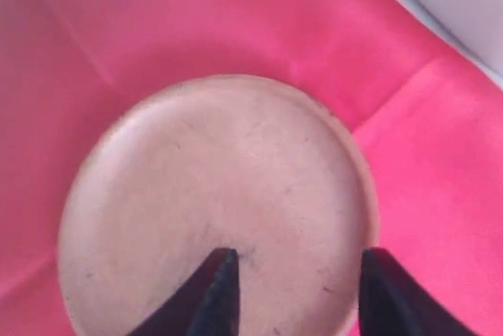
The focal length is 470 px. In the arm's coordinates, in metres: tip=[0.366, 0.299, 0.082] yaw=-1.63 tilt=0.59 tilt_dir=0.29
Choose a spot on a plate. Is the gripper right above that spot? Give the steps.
Plate: pixel (203, 208)
Going straight down, the gripper lands at: (342, 267)
Gap right in the image ≈ -0.067 m
Gap up in the image ≈ 0.025 m
Image right, in the arm's axes = (cos(yaw), sin(yaw)) = (cos(-1.63), sin(-1.63)) = (-0.059, -0.998)
Image up, in the arm's axes = (-sin(yaw), cos(yaw)) = (0.998, -0.059)
Move = gap right × image right + gap up × image up = -0.067 × (-0.059, -0.998) + 0.025 × (0.998, -0.059) = (0.029, 0.065) m
Target = tip + move = (0.366, 0.299) + (0.029, 0.065) = (0.395, 0.364) m
Length of the move = √(0.029² + 0.065²) = 0.071 m
Lined up (within 0.02 m)? 0.071 ≥ 0.02, so no
